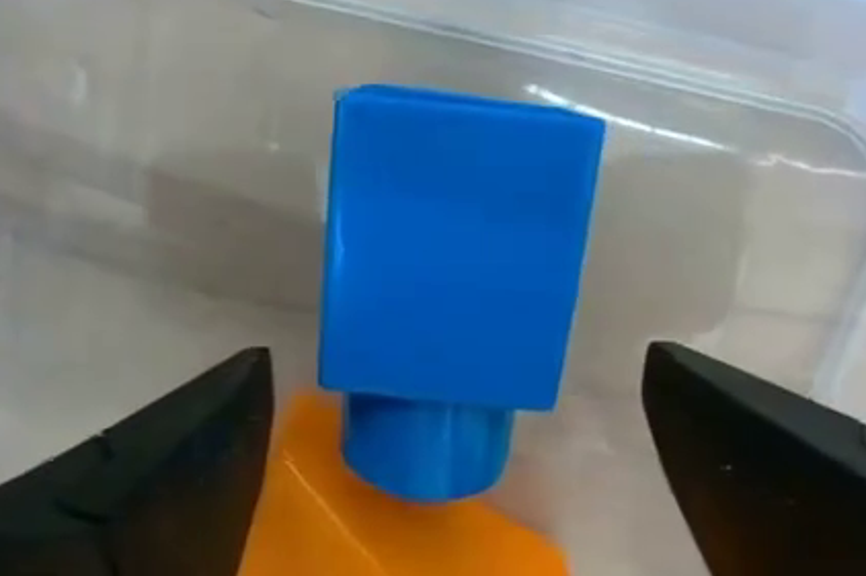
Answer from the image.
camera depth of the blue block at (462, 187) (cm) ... 8.3
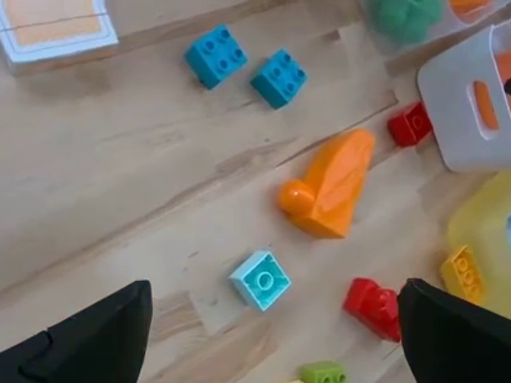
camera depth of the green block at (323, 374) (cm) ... 31.9
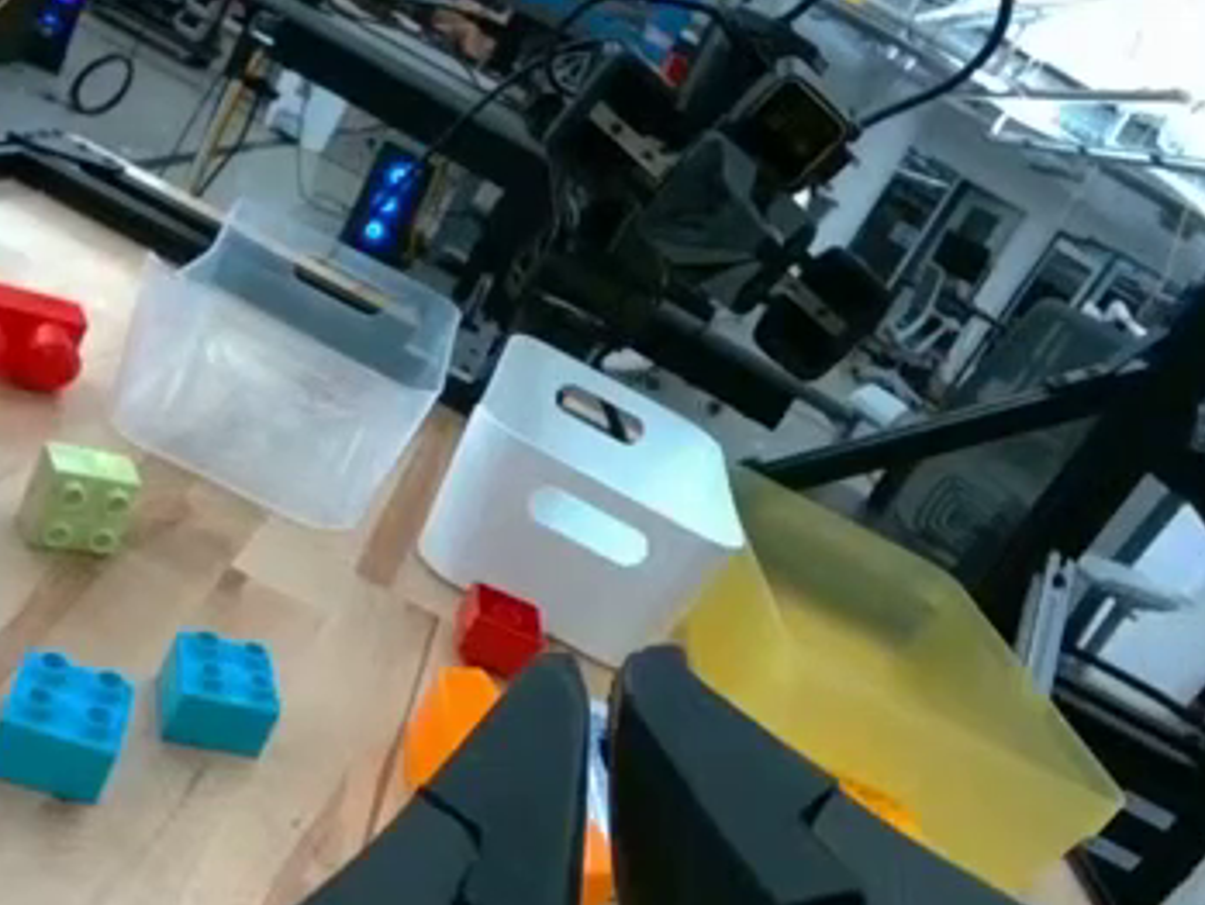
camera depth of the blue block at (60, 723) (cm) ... 29.6
